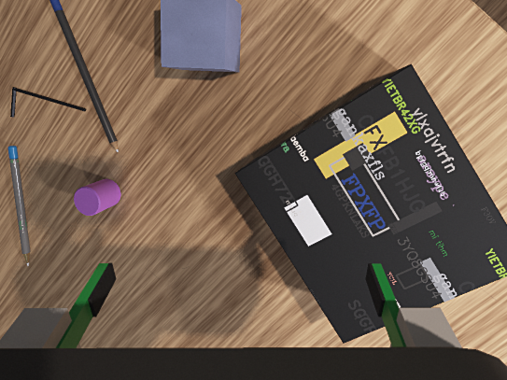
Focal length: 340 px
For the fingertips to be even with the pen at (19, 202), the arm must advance 0.189 m.
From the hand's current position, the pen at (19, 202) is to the left.
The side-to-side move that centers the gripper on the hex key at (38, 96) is 0.205 m to the left.
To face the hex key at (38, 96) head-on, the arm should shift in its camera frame up.
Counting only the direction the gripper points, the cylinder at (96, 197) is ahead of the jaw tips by 0.149 m.
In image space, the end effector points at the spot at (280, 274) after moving down.
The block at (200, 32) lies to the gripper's left.
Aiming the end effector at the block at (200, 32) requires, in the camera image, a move up.
